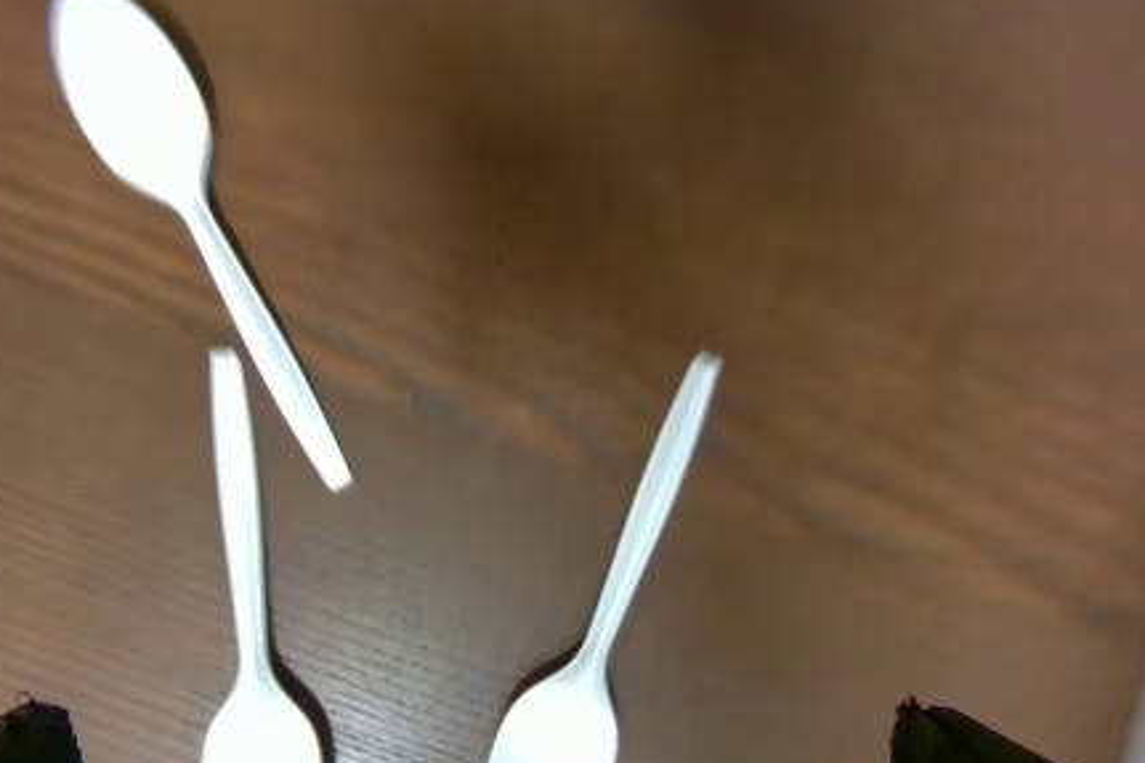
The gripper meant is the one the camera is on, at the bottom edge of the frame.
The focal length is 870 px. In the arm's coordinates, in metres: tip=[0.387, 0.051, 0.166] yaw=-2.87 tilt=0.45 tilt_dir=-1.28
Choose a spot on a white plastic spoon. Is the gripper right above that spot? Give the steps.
White plastic spoon: at (556, 743)
Going straight down, the gripper lands at: (479, 553)
Gap right in the picture ≈ 0.024 m
Gap up in the picture ≈ -0.059 m
Picture right, in the arm's axes = (cos(yaw), sin(yaw)) = (cos(-2.87), sin(-2.87)) = (-0.963, -0.268)
Picture up, in the arm's axes = (-sin(yaw), cos(yaw)) = (0.268, -0.963)
Move = gap right × picture right + gap up × picture up = 0.024 × (-0.963, -0.268) + (-0.059) × (0.268, -0.963) = (-0.039, 0.050) m
Goal = tip + move = (0.387, 0.051) + (-0.039, 0.050) = (0.348, 0.101) m
Length of the move = √((-0.039)² + 0.050²) = 0.063 m
Lined up (within 0.02 m)? 0.063 ≥ 0.02, so no
